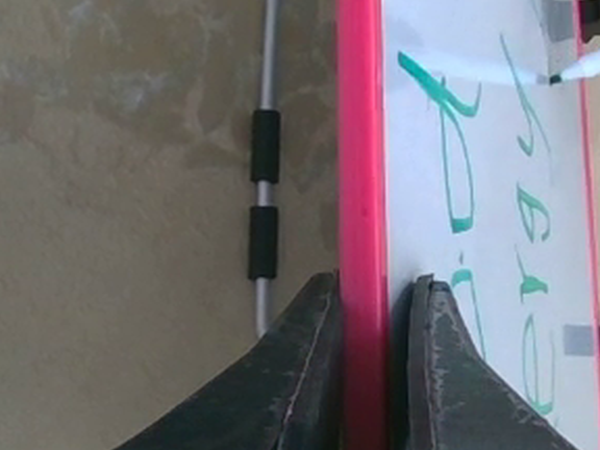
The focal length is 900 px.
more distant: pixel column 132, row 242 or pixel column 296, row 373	Pixel column 132, row 242
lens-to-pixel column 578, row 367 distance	0.312m
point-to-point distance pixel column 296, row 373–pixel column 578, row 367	0.234m
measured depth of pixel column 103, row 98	0.310m
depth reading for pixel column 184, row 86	0.323m
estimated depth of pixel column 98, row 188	0.305m
